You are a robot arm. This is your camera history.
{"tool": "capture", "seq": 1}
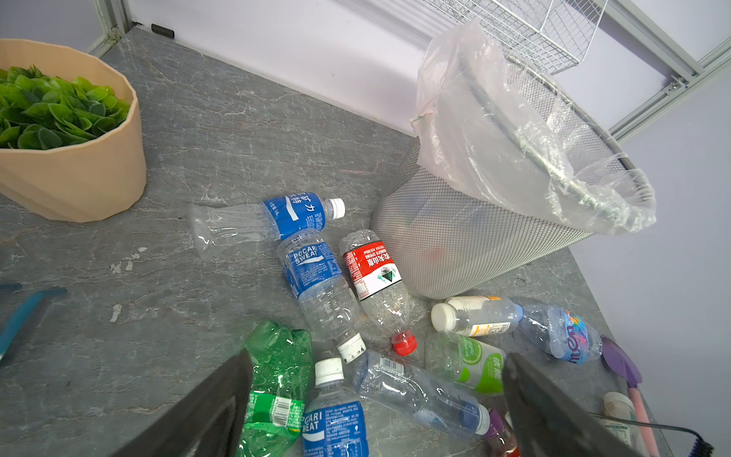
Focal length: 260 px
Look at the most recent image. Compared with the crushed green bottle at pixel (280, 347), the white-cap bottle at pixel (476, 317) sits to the right in the photo.
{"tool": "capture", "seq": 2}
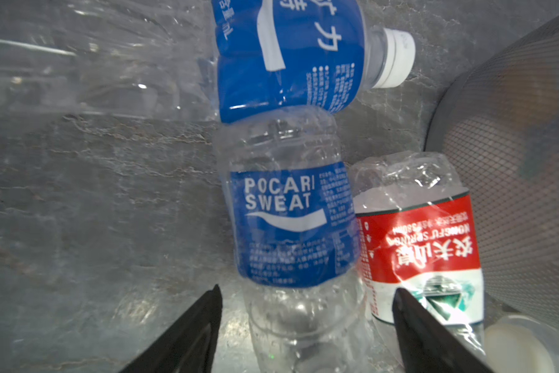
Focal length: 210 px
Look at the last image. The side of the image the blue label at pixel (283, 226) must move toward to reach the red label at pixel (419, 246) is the right.
